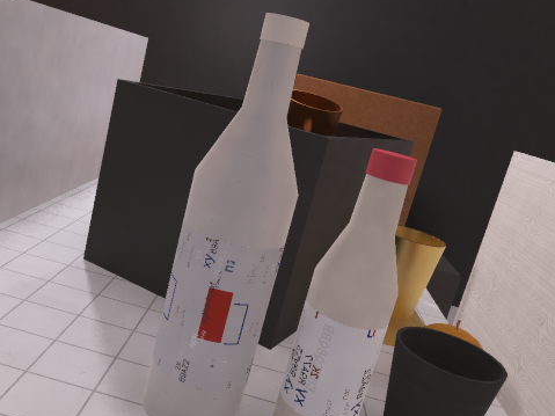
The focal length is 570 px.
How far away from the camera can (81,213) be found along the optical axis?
84.7 centimetres

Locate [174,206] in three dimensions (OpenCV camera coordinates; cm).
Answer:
(-11.3, -0.1, 61.7)

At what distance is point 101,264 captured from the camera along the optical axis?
0.668 meters

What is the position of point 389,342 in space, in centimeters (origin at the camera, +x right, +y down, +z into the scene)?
(13.0, 15.7, 69.0)

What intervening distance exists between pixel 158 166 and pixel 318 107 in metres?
0.305

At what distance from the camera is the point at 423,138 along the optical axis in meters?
2.018

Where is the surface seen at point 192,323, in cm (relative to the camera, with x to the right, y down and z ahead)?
(-5.9, 8.0, 39.6)

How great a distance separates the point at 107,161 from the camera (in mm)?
651

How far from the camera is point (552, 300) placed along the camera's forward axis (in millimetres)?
1199

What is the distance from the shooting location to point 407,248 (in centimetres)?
73.5

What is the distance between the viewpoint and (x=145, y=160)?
24.72 inches

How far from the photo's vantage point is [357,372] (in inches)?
15.88

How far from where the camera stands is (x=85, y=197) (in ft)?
3.070

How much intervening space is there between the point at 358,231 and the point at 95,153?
1.074 meters

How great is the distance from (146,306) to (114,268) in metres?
0.085
